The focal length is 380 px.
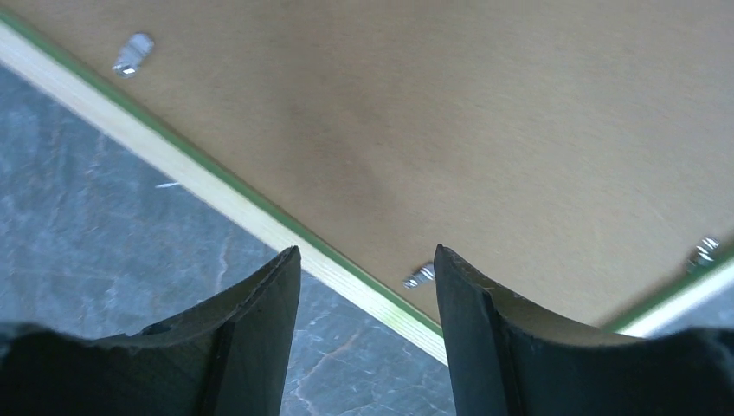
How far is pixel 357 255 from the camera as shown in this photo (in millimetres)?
210

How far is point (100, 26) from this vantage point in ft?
0.52

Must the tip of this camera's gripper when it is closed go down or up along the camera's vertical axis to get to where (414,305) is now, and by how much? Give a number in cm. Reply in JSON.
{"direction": "down", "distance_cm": 4.0}

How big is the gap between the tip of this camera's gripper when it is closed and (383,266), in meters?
0.07

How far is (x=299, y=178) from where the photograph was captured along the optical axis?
19.0cm

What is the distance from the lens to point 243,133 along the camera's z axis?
0.18 metres

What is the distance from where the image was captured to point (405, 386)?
0.903ft

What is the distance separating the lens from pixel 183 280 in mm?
231

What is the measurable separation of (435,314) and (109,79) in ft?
0.68

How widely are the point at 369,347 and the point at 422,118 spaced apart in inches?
6.38

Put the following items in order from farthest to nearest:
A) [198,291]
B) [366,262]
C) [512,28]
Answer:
[198,291] > [366,262] > [512,28]

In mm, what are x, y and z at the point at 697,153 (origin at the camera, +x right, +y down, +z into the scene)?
(163, -28, 187)

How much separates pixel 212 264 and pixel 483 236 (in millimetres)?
160

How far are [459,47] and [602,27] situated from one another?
6.2cm

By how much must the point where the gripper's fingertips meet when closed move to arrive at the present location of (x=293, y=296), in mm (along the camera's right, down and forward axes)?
(-26, 12, -17)

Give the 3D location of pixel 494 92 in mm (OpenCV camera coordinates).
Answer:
(55, -54, 170)

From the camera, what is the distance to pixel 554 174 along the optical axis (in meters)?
0.19

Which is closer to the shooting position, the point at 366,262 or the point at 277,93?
the point at 277,93

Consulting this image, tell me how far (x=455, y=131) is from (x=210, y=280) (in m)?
0.17

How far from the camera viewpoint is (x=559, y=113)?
0.18 metres

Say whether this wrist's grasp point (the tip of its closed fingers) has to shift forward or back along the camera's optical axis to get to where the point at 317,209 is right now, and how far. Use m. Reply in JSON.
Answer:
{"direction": "forward", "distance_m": 0.048}

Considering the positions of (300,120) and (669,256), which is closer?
(300,120)

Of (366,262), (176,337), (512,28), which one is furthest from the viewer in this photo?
(366,262)

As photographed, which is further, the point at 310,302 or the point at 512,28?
the point at 310,302

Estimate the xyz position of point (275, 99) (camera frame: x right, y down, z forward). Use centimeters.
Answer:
(-4.5, -5.1, 17.2)

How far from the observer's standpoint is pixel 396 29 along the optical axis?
159 mm

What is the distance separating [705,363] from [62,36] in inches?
8.85
